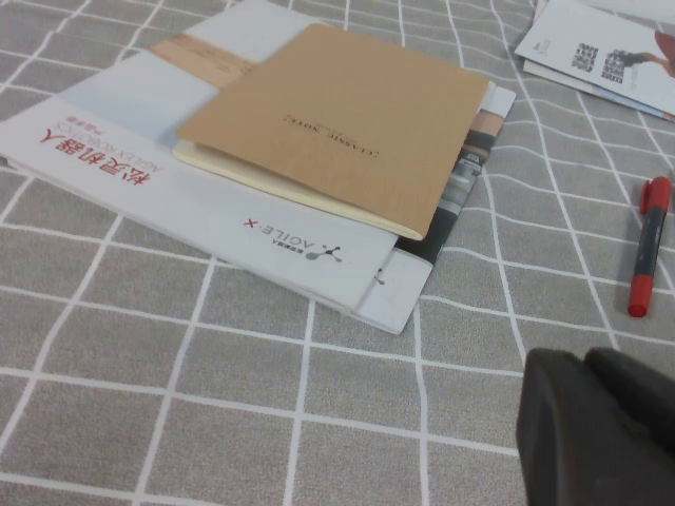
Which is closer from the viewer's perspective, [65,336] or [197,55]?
[65,336]

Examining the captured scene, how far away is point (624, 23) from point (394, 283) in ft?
1.699

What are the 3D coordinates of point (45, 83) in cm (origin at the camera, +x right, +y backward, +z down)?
(-16.9, -38.3, -10.6)

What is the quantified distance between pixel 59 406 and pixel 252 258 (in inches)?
4.11

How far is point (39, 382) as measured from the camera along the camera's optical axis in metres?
0.234

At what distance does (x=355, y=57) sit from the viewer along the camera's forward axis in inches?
17.73

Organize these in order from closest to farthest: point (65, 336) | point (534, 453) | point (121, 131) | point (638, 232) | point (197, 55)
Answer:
point (534, 453) < point (65, 336) < point (121, 131) < point (638, 232) < point (197, 55)

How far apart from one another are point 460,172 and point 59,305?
23.7cm

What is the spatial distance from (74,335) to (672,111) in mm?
480

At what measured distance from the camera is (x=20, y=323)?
251 millimetres

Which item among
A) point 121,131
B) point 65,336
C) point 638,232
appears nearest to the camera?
point 65,336

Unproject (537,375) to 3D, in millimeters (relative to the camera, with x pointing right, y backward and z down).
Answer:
(34, -106, 19)

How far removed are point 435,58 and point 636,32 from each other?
0.989ft

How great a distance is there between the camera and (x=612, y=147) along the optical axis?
455mm

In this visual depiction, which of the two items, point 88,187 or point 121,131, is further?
point 121,131

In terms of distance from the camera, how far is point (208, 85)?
406 mm

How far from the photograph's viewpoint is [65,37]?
431 millimetres

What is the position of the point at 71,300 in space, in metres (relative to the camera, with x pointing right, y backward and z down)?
(-0.106, -0.263, 0.016)

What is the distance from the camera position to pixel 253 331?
26.8cm

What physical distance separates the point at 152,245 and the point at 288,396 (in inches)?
4.00

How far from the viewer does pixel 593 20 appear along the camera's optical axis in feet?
2.125

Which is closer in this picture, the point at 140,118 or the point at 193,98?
the point at 140,118

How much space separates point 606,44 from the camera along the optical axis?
604 mm
